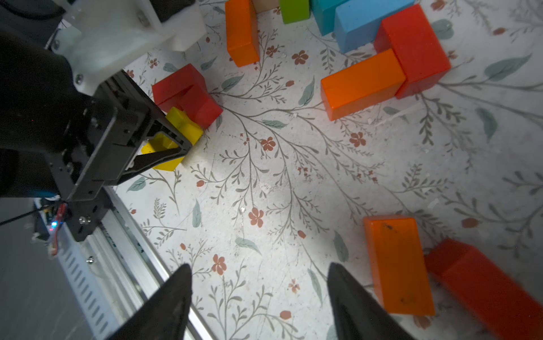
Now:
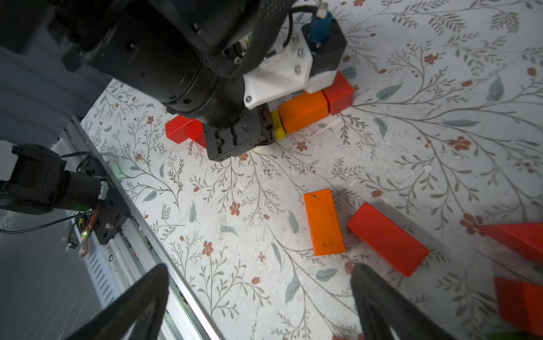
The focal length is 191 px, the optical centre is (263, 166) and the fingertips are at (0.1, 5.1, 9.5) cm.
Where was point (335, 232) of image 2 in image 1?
[420, 286]
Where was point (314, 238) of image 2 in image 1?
[385, 288]
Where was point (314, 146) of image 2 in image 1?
[377, 141]
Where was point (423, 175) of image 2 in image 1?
out of view
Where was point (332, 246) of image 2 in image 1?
[414, 305]
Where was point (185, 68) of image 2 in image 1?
out of view
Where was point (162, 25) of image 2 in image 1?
out of view
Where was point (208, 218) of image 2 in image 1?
[219, 224]
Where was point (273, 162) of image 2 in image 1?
[313, 158]
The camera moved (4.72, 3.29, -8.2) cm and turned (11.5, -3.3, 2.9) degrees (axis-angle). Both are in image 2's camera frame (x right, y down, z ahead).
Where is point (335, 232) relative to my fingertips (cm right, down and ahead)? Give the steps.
Match in image 1: (420, 286)
Lens distortion: small
Corrected for the turn = (420, 286) rotated by (-11.5, 3.3, -2.9) degrees = (478, 347)
Disparity in x = 478 - 335 = 143 px
Pixels from centre = 478 - 263 = 215 px
Depth = (focal length * move right - pixels from centre * move ahead) / disparity = (191 * 4.72 - 215 * (-8.2)) / 143 = (901.52 - (-1763)) / 143 = 2664.52 / 143 = 18.6 cm
Right of the camera ≈ 7.1 cm
Down from the camera ≈ 6.0 cm
From the fingertips = (right, down, depth) - fingertips = (7.1, 6.0, 18.6) - (0.1, 5.1, 9.5) = (7.0, 0.9, 9.1) cm
If I closed now, would that point be between the fingertips? no
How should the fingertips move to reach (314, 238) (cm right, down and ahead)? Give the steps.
Match in image 1: (385, 288)
Lens distortion: small
Corrected for the turn = (385, 288) rotated by (-11.5, 3.3, -2.9) degrees = (433, 350)
Disparity in x = 433 - 314 = 119 px
Pixels from centre = 433 - 263 = 170 px
Depth = (focal length * move right - pixels from centre * move ahead) / disparity = (191 * 4.72 - 170 * (-8.2)) / 119 = (901.52 - (-1394)) / 119 = 2295.52 / 119 = 19.3 cm
Right of the camera ≈ 5.2 cm
Down from the camera ≈ 6.8 cm
From the fingertips = (right, down, depth) - fingertips = (5.2, 6.8, 19.3) - (0.1, 5.1, 9.5) = (5.1, 1.7, 9.8) cm
If I closed now, would that point be between the fingertips? no
